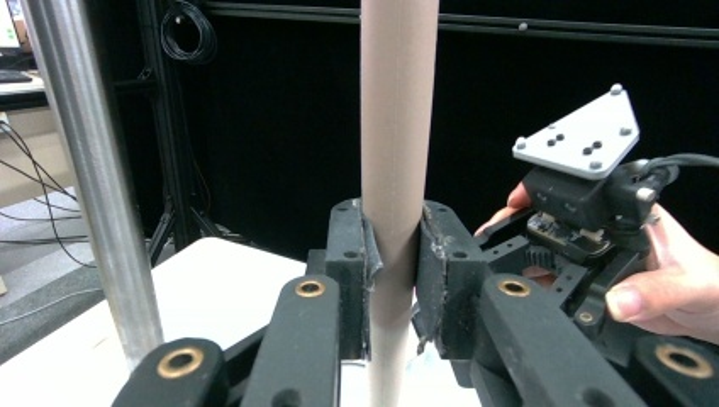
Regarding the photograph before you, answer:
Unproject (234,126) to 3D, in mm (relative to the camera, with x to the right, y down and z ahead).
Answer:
(-431, -268, 1293)

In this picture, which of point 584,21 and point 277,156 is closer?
point 584,21

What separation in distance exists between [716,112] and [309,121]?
3.465 ft

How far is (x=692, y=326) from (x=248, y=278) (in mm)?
473

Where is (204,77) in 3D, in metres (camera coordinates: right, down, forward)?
(-0.523, -0.429, 1.252)

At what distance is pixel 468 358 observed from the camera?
0.275 feet

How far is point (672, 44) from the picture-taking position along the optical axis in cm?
83.7

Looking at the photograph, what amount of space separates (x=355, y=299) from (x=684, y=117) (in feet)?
3.788

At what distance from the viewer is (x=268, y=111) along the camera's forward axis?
1.226 meters

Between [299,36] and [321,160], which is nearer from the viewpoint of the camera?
[299,36]

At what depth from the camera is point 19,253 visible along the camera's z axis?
1509 millimetres

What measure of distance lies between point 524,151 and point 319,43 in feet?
3.309

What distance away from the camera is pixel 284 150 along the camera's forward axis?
1.264 metres

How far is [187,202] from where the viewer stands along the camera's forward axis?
54.58 inches

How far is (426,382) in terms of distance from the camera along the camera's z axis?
1.271 ft

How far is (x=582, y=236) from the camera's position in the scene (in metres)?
0.205

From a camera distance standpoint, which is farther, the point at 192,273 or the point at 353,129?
the point at 353,129
